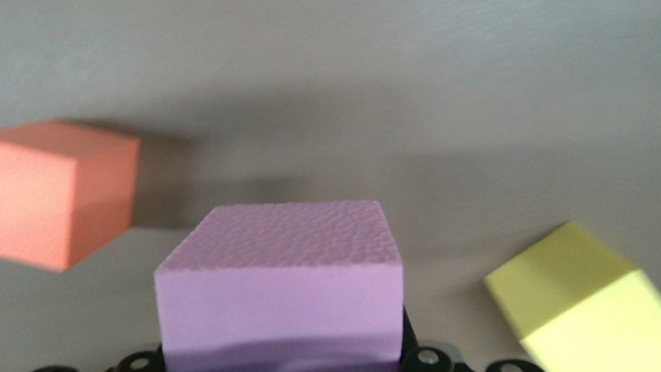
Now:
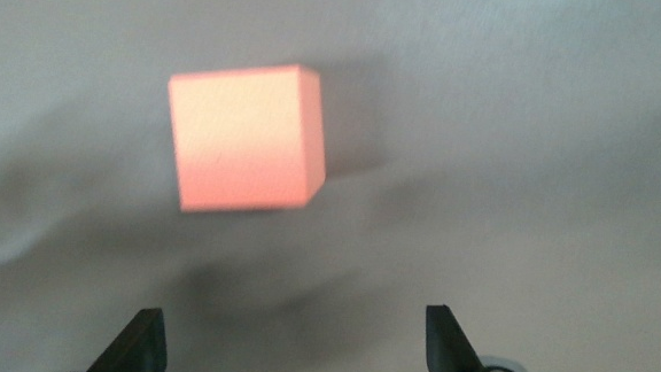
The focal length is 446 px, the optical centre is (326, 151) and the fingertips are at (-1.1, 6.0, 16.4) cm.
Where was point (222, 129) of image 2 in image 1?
[2, 190]
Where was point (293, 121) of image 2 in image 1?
[64, 202]
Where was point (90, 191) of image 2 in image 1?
out of view
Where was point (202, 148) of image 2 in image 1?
out of view
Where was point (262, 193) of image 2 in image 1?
[28, 252]
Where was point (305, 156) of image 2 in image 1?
[73, 229]
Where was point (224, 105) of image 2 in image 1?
[7, 171]
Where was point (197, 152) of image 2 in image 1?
out of view
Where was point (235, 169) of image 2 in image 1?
[8, 226]
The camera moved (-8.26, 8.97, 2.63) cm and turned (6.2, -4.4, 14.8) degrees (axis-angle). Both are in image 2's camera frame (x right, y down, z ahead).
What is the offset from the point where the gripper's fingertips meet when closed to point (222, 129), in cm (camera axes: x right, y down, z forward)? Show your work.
Match in image 1: (2, 190)
Lens distortion: small
Without the rotation = (2, 190) rotated by (-6.2, 4.4, -14.8) degrees = (70, 311)
Parallax in y = 311 - 129 = 182 px
Pixels from centre = 311 - 151 = 160 px
Depth = (focal length * move down - pixels from centre * move ahead) / parallax = (446 * 8.97 - 160 * 2.63) / 182 = (4000.62 - 420.8) / 182 = 3579.82 / 182 = 19.7 cm
Right of the camera = (x - centre x) * depth / focal length = (222 - 326) * 19.7 / 446 = -4.6 cm
Down from the camera = (y - centre y) * depth / focal length = (129 - 151) * 19.7 / 446 = -1.0 cm
Offset = (right, down, depth) - fingertips = (-4.6, -1.0, 19.7) - (-1.1, 6.0, 16.4) = (-3.5, -7.0, 3.3) cm
Between the fingers? no
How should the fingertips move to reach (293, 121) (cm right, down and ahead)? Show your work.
Match in image 1: (64, 202)
Lens distortion: small
Without the rotation = (64, 202) rotated by (-6.2, 4.4, -14.8) degrees = (129, 309)
Parallax in y = 309 - 121 = 188 px
Pixels from centre = 309 - 151 = 158 px
Depth = (focal length * move down - pixels from centre * move ahead) / parallax = (446 * 8.97 - 158 * 2.63) / 188 = (4000.62 - 415.54) / 188 = 3585.08 / 188 = 19.1 cm
Right of the camera = (x - centre x) * depth / focal length = (293 - 326) * 19.1 / 446 = -1.4 cm
Down from the camera = (y - centre y) * depth / focal length = (121 - 151) * 19.1 / 446 = -1.3 cm
Offset = (right, down, depth) - fingertips = (-1.4, -1.3, 19.1) - (-1.1, 6.0, 16.4) = (-0.3, -7.3, 2.7) cm
Between the fingers? no
